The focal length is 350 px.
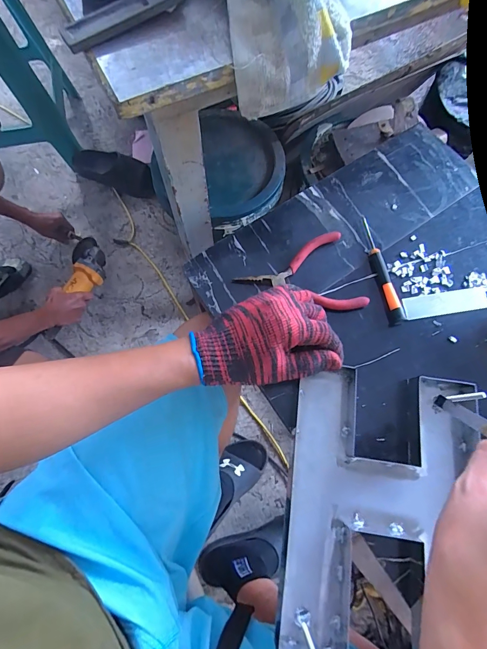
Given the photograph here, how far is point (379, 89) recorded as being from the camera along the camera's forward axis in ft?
2.616

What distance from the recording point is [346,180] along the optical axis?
0.458 meters

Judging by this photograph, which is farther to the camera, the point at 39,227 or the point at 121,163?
the point at 121,163

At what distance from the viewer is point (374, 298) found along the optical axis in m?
0.417

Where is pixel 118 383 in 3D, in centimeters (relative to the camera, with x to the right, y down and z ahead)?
(-11.5, 5.3, 32.0)

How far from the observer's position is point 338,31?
288 millimetres

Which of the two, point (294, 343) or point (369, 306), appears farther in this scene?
point (369, 306)

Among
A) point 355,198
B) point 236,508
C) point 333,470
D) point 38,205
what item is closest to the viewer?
point 333,470

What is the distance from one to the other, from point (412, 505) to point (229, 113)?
0.847 m

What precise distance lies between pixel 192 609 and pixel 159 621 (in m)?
0.068

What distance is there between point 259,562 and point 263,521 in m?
0.161

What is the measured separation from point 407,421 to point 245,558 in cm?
54.7

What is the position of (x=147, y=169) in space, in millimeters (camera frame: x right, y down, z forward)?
(-312, -508, 1091)

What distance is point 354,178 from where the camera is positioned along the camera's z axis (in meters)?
0.461

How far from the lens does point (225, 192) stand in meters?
0.774

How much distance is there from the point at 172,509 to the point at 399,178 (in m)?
0.522

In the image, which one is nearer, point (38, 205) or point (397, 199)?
point (397, 199)

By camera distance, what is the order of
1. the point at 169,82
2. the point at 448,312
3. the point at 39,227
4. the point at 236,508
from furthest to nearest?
the point at 39,227, the point at 236,508, the point at 448,312, the point at 169,82

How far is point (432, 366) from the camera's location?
39.9 centimetres

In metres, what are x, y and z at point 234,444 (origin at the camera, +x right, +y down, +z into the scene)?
(-0.024, 0.304, 0.908)

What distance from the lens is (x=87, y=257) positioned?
92.3 cm

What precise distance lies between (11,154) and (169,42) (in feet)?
3.765

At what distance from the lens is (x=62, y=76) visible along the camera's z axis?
1.190 m
